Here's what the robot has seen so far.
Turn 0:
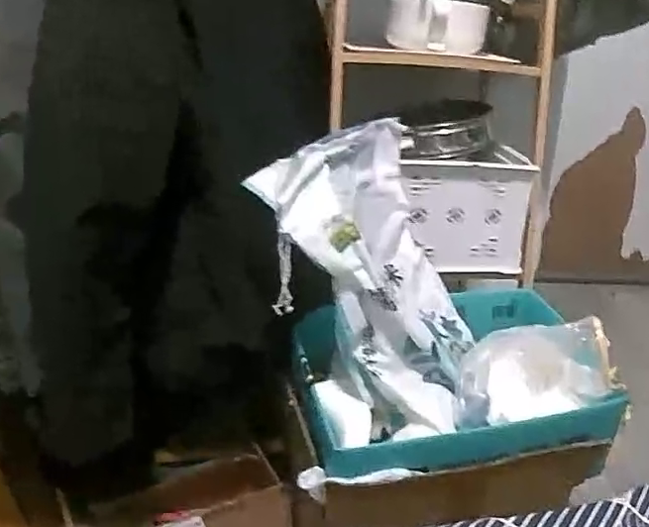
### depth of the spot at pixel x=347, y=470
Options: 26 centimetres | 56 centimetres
56 centimetres

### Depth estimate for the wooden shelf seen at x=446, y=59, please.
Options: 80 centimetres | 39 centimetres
80 centimetres

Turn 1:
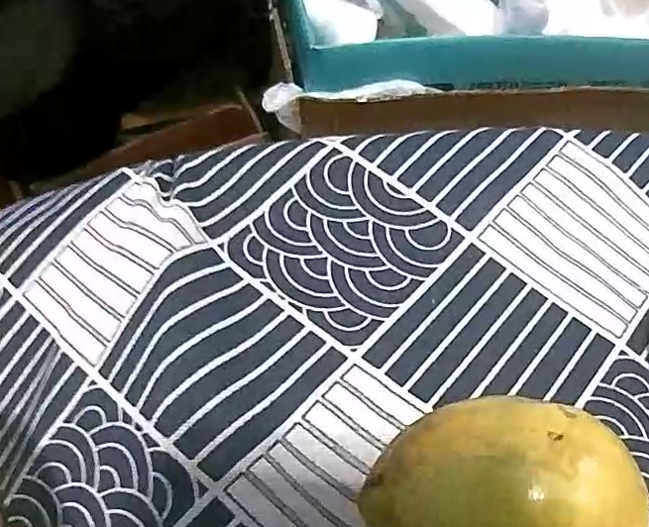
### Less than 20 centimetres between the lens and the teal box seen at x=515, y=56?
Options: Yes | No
No

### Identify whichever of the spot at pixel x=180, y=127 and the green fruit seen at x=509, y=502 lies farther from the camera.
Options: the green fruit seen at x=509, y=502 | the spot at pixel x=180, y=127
the spot at pixel x=180, y=127

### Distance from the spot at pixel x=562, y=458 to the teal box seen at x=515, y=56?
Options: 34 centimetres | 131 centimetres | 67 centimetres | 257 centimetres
34 centimetres

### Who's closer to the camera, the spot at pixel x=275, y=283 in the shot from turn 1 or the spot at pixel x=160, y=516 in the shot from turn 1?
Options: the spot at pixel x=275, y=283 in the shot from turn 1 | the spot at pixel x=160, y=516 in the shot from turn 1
the spot at pixel x=160, y=516 in the shot from turn 1

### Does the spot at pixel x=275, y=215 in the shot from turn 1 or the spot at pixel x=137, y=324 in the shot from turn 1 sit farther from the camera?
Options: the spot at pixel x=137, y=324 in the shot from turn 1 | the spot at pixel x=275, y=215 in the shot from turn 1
the spot at pixel x=275, y=215 in the shot from turn 1

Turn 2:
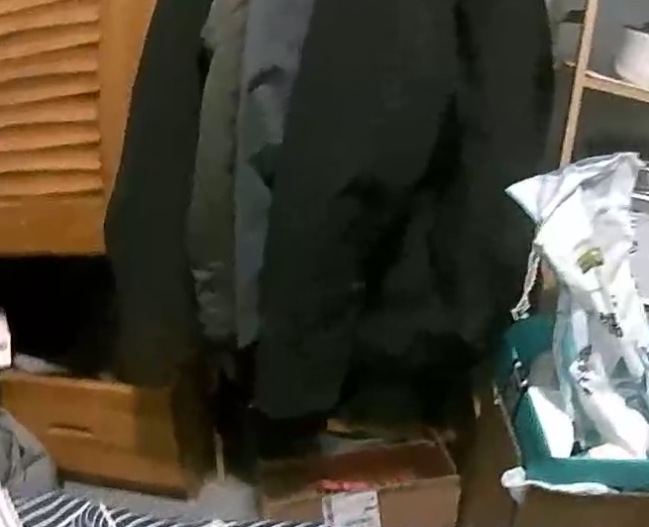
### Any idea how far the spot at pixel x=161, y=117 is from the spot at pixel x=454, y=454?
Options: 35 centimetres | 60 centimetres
60 centimetres

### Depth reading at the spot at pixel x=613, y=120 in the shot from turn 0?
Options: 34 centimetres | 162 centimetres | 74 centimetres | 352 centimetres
162 centimetres

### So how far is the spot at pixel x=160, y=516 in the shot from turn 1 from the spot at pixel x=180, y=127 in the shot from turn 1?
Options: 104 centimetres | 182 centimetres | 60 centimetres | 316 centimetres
60 centimetres

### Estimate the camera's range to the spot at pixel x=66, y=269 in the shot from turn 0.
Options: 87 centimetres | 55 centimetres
55 centimetres

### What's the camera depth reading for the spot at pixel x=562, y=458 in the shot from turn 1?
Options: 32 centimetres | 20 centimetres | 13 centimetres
13 centimetres

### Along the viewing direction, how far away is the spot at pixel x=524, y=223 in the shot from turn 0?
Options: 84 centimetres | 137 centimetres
84 centimetres

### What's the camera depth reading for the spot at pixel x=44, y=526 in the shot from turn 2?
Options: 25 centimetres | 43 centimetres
43 centimetres

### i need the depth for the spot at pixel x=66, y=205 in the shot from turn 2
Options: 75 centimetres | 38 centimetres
75 centimetres

